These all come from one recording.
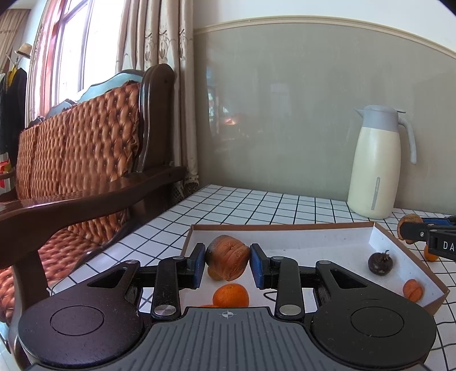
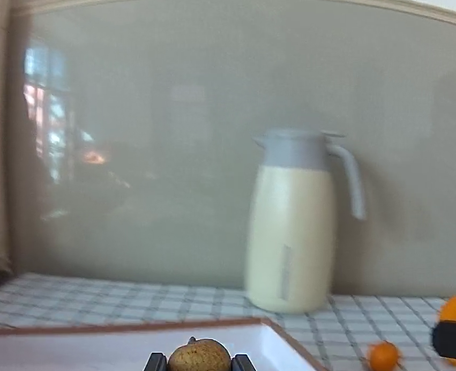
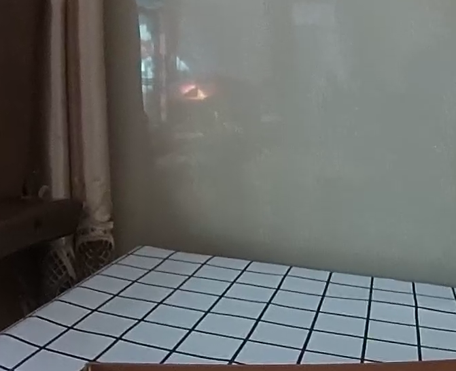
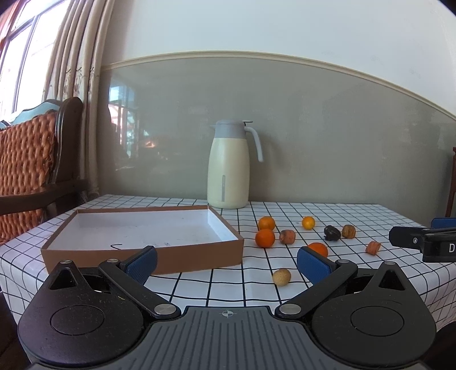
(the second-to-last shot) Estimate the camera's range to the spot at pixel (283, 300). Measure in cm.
48.0
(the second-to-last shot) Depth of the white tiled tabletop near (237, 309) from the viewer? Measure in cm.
45.5
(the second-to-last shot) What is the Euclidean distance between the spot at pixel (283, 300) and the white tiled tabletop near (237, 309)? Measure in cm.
5.2
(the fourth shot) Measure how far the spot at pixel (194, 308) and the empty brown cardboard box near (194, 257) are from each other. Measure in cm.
26.0
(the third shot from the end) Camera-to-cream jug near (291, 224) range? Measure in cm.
56.8
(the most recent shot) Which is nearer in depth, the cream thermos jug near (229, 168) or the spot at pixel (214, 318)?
spot at pixel (214, 318)
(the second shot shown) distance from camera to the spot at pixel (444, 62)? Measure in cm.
68.6
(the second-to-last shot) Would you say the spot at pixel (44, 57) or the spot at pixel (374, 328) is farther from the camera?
spot at pixel (44, 57)
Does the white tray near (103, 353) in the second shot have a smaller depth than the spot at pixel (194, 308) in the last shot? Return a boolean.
false
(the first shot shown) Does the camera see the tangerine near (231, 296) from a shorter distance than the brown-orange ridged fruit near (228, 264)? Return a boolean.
false
